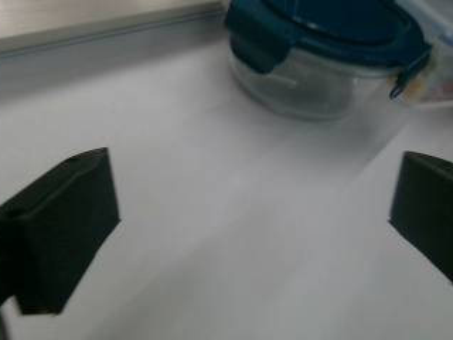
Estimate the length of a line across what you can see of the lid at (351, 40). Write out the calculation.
Physical size: about 13.2 cm
Edge pixels: (225, 19), (428, 54)
Size in the image = sqrt((428 - 225)^2 + (54 - 19)^2) = 206 px
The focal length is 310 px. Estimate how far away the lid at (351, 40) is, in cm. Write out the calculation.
Depth = focal length * physical size / size in the image = 310 * 13.2 / 206 = 19.9 cm
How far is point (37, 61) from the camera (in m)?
0.21
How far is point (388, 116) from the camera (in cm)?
26.4
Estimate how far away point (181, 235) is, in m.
0.15
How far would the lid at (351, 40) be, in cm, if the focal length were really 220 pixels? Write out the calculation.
Depth = focal length * physical size / size in the image = 220 * 13.2 / 206 = 14.1 cm
